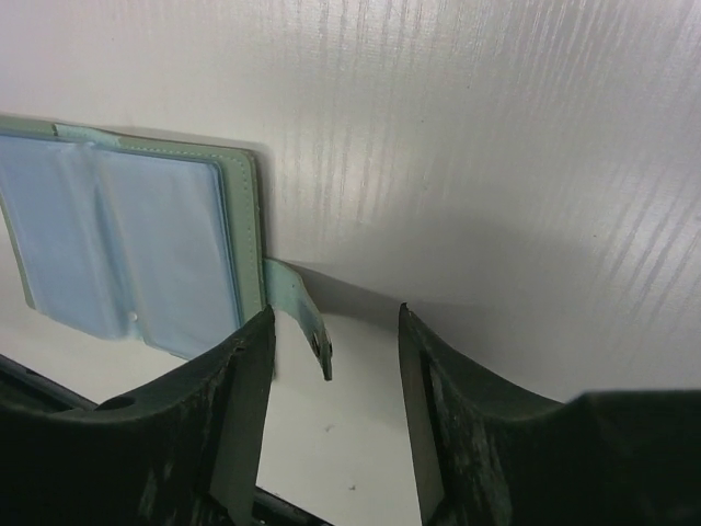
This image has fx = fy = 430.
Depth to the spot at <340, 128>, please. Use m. It's about 0.133 m away.
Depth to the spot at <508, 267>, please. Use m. It's about 0.129 m away.
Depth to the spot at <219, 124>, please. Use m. It's about 0.150 m away.
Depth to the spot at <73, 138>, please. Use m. It's about 0.178 m away.
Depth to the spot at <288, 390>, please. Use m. It's about 0.191 m away.
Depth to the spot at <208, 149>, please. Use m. It's about 0.151 m away.
